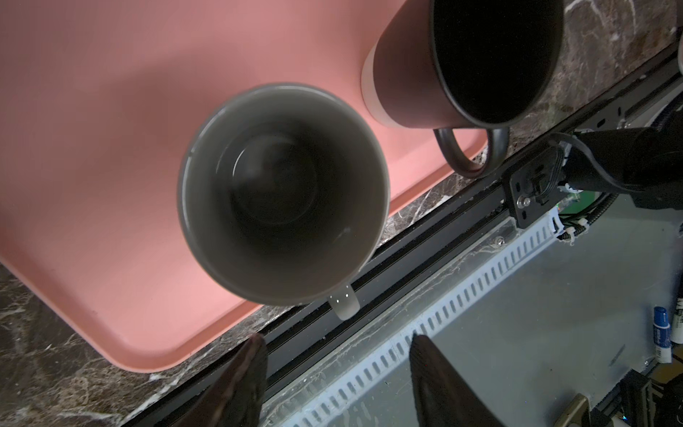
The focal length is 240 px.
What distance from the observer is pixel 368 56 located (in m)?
0.194

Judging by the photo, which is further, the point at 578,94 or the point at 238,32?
the point at 578,94

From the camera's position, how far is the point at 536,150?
0.282m

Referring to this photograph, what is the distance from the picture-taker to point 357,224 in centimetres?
11.8

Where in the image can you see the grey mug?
[283,191]

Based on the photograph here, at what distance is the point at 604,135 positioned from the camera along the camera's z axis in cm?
26.0

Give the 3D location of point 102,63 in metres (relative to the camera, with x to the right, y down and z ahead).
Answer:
(-0.150, -0.088, 0.150)

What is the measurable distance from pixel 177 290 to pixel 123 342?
51mm

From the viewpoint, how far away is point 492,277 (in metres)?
0.300

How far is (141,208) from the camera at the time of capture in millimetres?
171

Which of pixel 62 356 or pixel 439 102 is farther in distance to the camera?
pixel 62 356

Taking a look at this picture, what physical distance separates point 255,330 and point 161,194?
5.19 inches

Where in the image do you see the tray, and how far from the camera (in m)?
(89, 108), 0.152 m

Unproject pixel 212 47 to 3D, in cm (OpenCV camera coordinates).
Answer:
(-9.0, -10.8, 16.8)

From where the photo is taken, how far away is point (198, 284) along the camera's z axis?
193 mm

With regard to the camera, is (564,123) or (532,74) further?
(564,123)

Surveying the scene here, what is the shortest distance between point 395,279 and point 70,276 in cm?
26.1

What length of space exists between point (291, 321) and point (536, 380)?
1.299 feet

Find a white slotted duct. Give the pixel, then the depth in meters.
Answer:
(463,296), 0.290 meters

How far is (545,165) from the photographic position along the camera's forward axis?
281 millimetres
